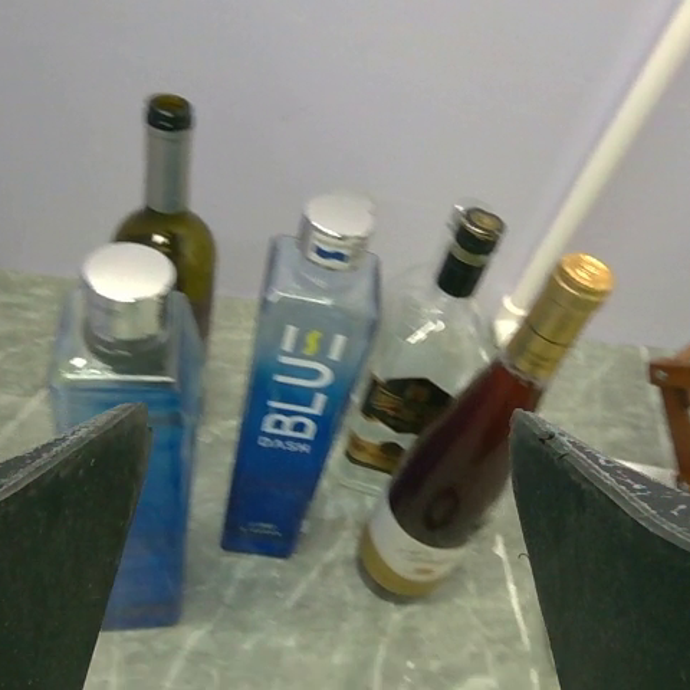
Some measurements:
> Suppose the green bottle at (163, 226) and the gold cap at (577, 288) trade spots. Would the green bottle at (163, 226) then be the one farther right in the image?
yes
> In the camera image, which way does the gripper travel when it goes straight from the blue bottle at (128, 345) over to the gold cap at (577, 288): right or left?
right
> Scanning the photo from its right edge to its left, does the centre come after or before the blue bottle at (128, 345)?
before
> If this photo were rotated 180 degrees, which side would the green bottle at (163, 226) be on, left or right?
right
